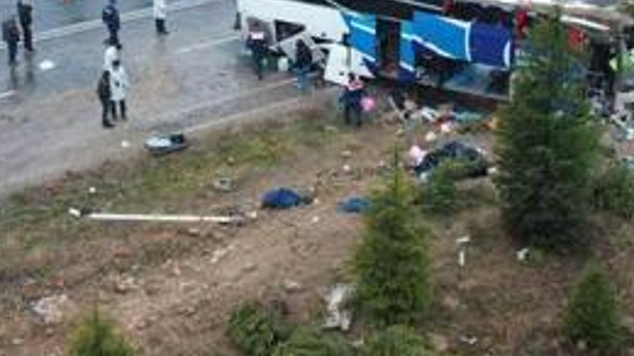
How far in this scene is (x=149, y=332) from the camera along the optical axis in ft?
64.2

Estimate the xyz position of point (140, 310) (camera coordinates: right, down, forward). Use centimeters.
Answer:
(-298, 223, 2033)

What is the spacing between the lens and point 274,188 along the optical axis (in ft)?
82.5

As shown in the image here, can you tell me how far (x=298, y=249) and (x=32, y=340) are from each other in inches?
197

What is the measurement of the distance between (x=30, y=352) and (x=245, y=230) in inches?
211

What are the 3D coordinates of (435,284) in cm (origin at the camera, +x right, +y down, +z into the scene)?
(201, 179, 2065)

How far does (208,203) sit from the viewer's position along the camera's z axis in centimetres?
2455

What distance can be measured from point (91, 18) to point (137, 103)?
20.9ft

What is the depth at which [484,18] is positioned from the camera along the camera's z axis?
2795 centimetres

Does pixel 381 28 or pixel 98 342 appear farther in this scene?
pixel 381 28

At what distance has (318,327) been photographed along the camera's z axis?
19.1 meters

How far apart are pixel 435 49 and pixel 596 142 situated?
8577 millimetres

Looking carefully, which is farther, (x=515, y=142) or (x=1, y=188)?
(x=1, y=188)

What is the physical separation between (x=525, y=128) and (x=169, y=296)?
680 cm

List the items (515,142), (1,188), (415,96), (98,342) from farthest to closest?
(415,96)
(1,188)
(515,142)
(98,342)

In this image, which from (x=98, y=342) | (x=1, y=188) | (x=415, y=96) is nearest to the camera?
(x=98, y=342)

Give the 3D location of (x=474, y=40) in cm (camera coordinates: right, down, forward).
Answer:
(372, -327, 2835)

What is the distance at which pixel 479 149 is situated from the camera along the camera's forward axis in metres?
26.3

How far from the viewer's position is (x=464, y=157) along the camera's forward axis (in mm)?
25076

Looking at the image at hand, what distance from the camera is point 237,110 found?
95.4 ft

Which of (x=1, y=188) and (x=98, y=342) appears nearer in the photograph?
(x=98, y=342)

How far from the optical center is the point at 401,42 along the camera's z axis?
29371mm

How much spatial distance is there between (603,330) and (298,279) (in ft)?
16.9
